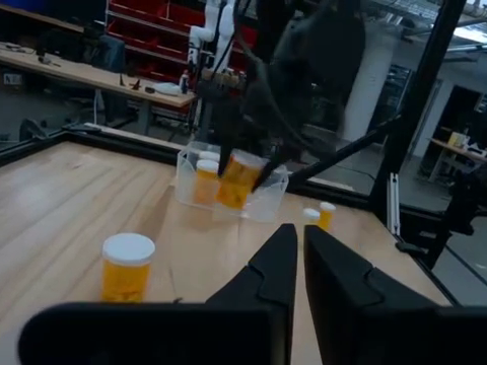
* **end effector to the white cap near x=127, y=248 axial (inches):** 6.2
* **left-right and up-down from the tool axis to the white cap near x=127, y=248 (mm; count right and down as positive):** (-141, 96)
